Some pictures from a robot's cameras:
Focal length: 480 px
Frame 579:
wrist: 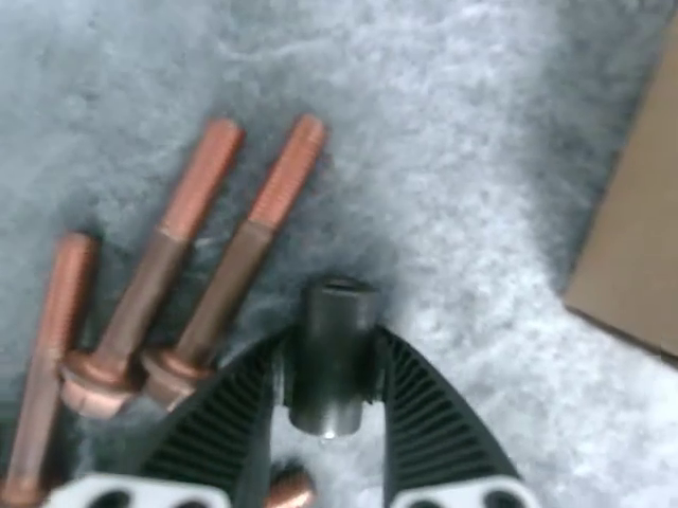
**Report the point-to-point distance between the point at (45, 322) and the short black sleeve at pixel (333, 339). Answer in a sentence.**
I get 67mm.

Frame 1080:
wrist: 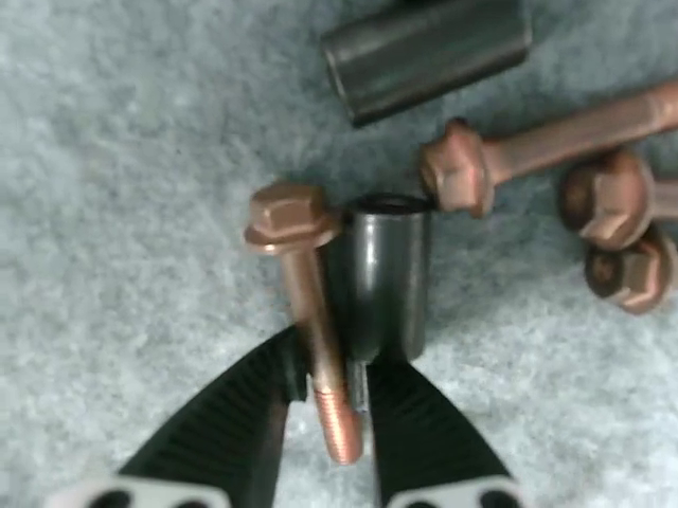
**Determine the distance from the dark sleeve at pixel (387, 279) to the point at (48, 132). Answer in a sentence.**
I get 71mm.

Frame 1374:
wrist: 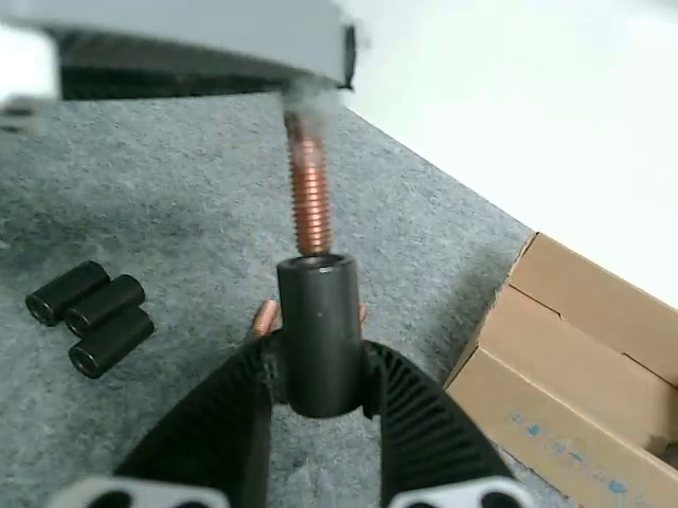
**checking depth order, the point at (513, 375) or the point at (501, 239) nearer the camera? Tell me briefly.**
Looks like the point at (513, 375).

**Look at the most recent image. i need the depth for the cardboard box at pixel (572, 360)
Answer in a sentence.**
It's roughly 330mm from the lens.

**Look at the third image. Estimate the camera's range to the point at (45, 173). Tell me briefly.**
Approximately 304mm.

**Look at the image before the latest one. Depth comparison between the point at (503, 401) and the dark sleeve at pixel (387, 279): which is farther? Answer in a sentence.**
The point at (503, 401) is further.

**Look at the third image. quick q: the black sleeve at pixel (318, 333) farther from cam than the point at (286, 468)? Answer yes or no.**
No

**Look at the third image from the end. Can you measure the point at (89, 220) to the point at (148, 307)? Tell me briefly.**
Roughly 25mm.

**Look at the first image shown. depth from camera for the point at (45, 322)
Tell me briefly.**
109mm, roughly.

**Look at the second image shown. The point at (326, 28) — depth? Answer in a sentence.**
The depth is 85mm.

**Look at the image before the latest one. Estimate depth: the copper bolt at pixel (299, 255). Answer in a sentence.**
It's 92mm away.

